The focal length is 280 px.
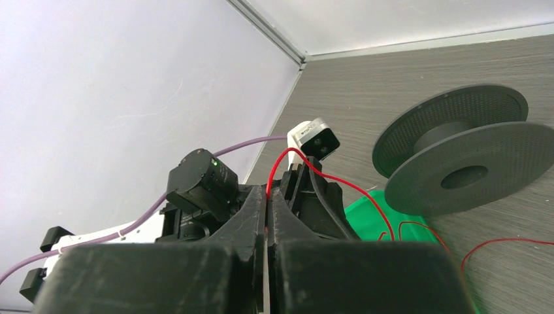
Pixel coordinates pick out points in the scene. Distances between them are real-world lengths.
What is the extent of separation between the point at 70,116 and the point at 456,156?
31.87 inches

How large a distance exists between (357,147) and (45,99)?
73.6 centimetres

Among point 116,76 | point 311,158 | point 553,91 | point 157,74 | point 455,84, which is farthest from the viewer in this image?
point 157,74

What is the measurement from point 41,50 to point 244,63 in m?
0.52

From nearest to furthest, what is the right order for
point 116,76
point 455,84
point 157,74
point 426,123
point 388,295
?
point 388,295 < point 426,123 < point 455,84 < point 116,76 < point 157,74

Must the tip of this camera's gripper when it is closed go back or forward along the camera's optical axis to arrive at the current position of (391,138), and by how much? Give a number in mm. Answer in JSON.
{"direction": "forward", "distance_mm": 234}

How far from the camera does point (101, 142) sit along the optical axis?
0.74 meters

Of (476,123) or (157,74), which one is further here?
(157,74)

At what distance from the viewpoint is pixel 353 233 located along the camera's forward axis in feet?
0.83

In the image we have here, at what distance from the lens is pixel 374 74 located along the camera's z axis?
2.270 ft

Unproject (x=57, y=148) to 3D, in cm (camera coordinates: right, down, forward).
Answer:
(-53.6, -2.9, 69.2)

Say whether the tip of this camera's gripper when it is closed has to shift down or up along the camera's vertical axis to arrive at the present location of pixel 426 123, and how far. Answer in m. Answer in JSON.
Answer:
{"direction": "up", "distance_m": 0.067}

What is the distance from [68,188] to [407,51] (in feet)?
2.95

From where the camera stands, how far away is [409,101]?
0.58 metres

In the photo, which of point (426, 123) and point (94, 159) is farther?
point (94, 159)

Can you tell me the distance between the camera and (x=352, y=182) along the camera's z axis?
0.61 meters

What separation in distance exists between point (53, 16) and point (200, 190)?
2.146 feet

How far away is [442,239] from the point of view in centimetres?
43.7

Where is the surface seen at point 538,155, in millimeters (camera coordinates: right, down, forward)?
(307, -6, 323)

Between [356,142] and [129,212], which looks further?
[129,212]

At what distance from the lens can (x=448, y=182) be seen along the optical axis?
1.211 ft

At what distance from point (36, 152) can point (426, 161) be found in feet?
2.71

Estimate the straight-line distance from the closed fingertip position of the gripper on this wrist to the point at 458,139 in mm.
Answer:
251

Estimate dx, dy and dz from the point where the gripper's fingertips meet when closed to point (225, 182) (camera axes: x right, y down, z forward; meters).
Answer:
(-0.049, 0.005, 0.157)

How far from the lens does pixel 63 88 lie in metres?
0.67

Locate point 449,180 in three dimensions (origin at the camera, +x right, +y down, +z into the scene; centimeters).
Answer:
(22.9, 2.6, 36.6)

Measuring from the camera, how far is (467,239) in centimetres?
41.3
